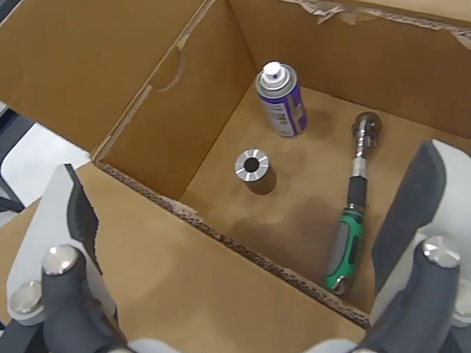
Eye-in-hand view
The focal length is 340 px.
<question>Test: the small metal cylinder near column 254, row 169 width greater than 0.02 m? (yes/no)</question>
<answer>Yes</answer>
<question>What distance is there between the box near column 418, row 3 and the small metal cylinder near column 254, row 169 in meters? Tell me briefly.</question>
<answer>Around 0.232 m, point to point.</answer>
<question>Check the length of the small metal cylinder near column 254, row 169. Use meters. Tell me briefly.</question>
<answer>I'd put the small metal cylinder near column 254, row 169 at 0.055 m.</answer>
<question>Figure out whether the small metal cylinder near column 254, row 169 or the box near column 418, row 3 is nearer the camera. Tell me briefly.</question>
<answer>The box, by the look of it.</answer>
